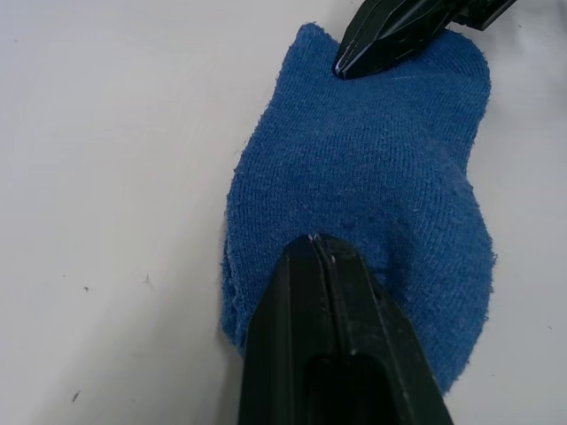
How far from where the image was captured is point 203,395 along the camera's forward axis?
0.286ft

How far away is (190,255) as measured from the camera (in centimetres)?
11.0

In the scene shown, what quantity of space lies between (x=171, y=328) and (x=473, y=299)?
3.04 inches

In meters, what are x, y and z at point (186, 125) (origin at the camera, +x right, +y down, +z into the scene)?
(-0.040, -0.034, 0.147)

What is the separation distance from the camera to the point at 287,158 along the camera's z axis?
114 mm

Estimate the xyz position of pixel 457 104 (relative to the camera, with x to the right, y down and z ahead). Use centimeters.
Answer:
(6.9, -4.0, 13.8)

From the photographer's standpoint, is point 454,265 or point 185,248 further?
point 185,248

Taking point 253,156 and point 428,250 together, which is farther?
point 253,156

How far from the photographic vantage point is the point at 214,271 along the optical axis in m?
0.106

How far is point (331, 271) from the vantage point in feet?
0.237

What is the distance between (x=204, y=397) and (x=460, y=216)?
80 mm

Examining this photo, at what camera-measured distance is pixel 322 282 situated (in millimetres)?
70

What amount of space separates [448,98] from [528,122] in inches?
1.59

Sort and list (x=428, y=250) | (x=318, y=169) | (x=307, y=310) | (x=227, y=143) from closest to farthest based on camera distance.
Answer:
(x=307, y=310) → (x=428, y=250) → (x=318, y=169) → (x=227, y=143)

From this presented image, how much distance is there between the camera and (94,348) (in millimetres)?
94

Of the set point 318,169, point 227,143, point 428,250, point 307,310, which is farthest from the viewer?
point 227,143

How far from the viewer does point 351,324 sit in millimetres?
60

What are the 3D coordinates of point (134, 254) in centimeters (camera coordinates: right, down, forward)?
(-4.7, 1.5, 11.1)

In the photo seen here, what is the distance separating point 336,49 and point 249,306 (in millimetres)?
117

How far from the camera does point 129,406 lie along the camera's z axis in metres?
0.086

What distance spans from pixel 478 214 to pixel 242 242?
2.60 inches

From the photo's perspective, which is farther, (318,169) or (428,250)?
(318,169)

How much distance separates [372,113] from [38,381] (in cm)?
12.7
